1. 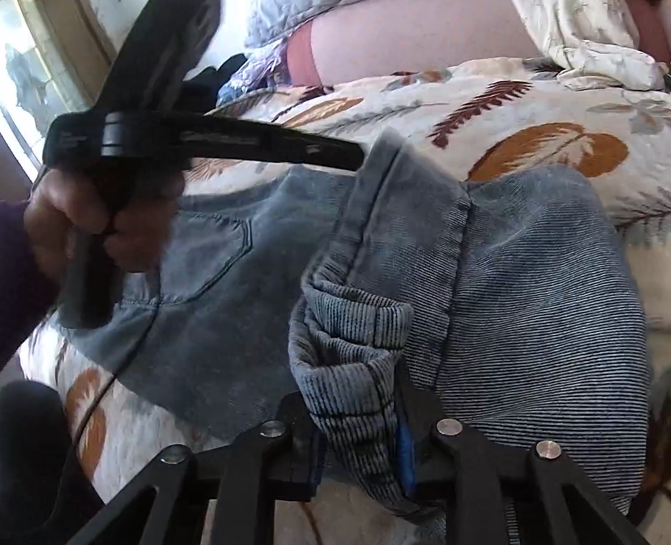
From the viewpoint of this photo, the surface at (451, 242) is 144 mm away.
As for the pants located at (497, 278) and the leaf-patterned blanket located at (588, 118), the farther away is the leaf-patterned blanket.
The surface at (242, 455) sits 64 mm from the camera.
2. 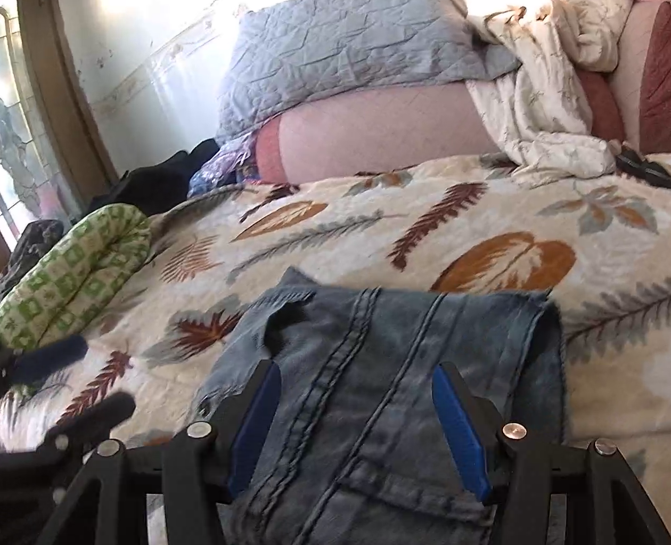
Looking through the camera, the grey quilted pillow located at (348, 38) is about 511 mm away.
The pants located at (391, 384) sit 171 mm from the camera.
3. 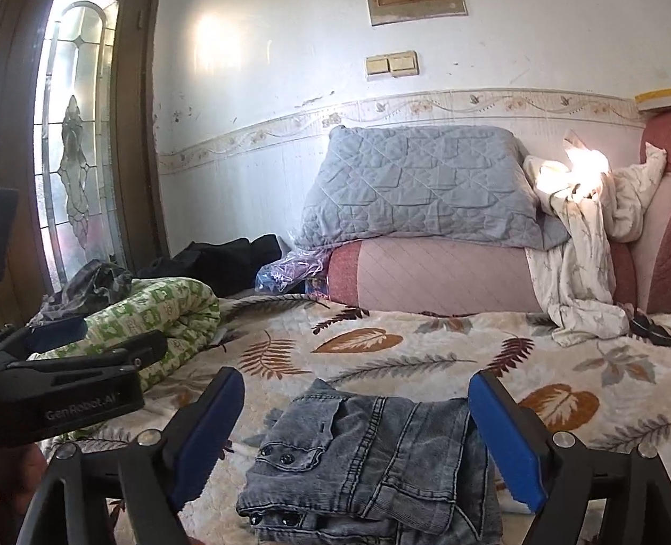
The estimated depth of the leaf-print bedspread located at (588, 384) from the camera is 372 mm.
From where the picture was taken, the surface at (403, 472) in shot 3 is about 257 mm away.
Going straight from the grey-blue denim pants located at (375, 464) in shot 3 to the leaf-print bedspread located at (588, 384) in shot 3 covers 370 mm.
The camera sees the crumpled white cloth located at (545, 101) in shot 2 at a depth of 408 mm.
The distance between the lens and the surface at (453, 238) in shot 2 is 356 mm.
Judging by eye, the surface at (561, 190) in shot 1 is 134 mm from the camera.
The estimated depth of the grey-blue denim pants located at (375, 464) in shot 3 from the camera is 264 mm.
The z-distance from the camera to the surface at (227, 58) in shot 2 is 835 mm.
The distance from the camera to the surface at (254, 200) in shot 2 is 685 mm.
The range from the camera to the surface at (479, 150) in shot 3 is 728 mm.
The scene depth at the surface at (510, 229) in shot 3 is 632 mm.
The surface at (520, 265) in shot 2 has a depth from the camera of 284 mm.
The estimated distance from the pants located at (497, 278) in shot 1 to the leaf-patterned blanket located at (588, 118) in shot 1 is 284 mm.
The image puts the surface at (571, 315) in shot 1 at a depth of 99 mm.
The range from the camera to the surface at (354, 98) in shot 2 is 589 mm.
